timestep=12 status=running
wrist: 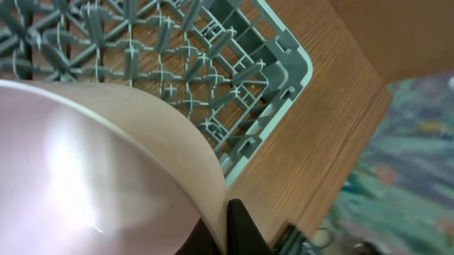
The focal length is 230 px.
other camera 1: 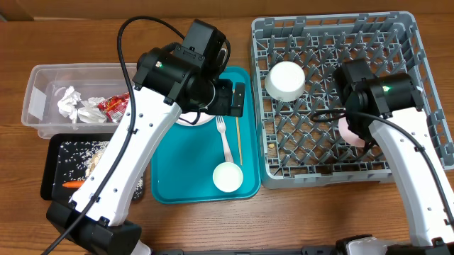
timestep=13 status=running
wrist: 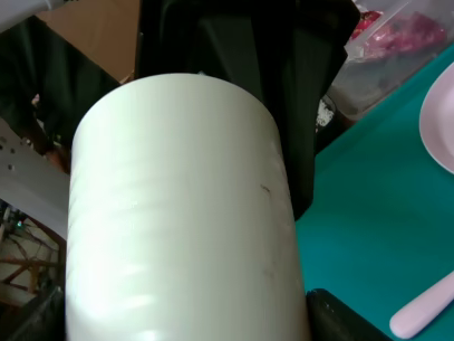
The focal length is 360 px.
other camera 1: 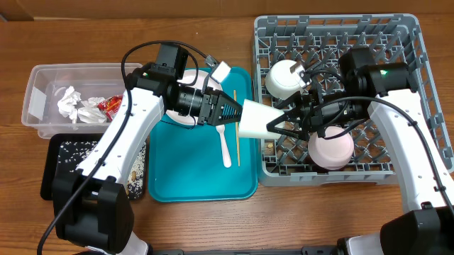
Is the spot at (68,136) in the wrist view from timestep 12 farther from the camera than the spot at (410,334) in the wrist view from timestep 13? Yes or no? no
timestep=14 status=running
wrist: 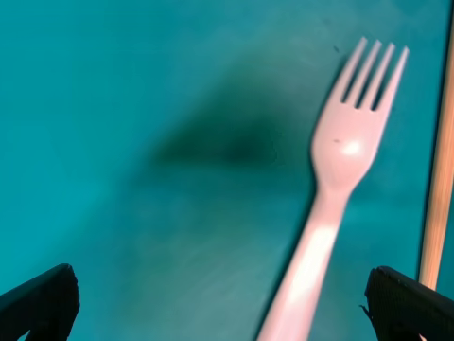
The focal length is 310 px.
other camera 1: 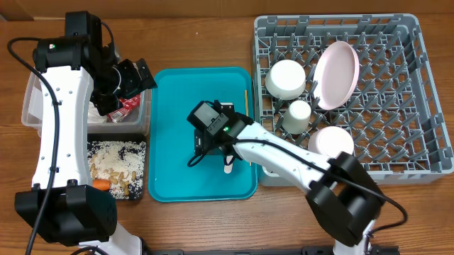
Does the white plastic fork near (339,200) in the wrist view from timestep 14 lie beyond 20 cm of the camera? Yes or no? no
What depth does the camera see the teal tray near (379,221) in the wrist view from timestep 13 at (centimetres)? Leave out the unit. 40.8
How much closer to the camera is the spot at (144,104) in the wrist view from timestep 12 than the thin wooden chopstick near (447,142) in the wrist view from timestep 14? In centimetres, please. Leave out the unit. 3.4
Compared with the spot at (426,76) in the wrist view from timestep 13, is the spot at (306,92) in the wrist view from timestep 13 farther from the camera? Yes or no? no
